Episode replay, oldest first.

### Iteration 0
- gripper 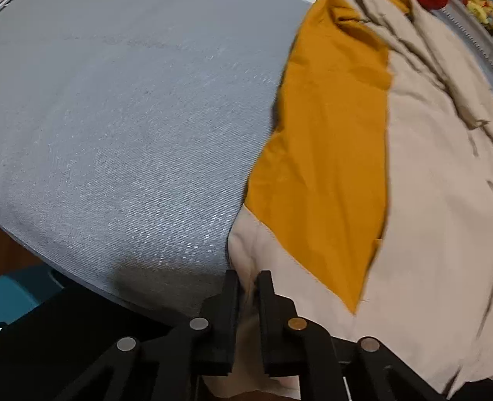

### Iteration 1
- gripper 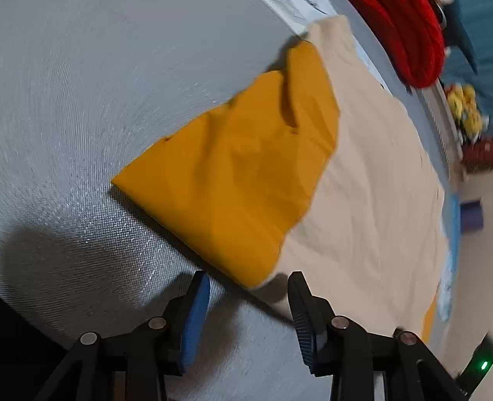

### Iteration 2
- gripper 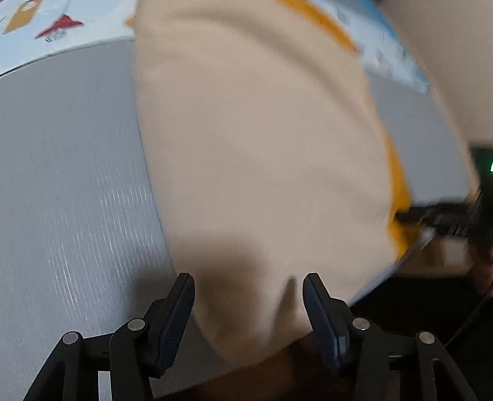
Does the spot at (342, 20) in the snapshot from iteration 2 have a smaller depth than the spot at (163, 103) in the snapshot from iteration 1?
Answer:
No.
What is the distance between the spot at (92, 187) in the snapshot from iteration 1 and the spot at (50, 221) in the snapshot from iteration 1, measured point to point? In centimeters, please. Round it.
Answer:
About 3 centimetres.
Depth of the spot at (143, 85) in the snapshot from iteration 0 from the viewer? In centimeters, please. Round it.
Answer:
About 14 centimetres.
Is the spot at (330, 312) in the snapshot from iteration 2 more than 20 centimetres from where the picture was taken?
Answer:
No.
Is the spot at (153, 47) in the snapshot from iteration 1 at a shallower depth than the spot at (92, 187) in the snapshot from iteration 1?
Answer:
No.
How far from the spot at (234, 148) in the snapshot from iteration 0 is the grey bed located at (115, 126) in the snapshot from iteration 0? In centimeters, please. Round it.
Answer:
About 8 centimetres.
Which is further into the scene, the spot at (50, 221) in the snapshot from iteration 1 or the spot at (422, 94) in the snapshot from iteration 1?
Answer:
The spot at (422, 94) in the snapshot from iteration 1.
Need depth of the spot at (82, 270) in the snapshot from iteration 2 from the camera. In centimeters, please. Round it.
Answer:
About 14 centimetres.
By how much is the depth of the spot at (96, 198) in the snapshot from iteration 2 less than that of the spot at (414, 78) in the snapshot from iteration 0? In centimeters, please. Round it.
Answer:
5 centimetres.
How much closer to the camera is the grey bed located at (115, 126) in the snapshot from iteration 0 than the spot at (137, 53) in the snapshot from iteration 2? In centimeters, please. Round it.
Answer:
7 centimetres.
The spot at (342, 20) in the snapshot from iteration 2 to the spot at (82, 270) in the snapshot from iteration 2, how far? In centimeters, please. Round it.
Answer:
About 74 centimetres.
